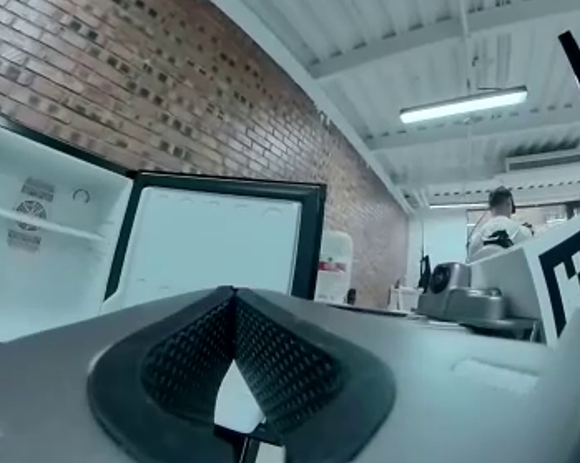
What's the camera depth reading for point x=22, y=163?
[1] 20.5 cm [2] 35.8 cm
2

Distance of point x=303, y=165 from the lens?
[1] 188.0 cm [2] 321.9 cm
1

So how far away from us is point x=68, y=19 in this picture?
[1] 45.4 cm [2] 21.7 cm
1

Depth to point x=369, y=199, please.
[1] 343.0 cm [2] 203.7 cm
1

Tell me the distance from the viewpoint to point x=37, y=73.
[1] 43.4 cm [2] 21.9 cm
1

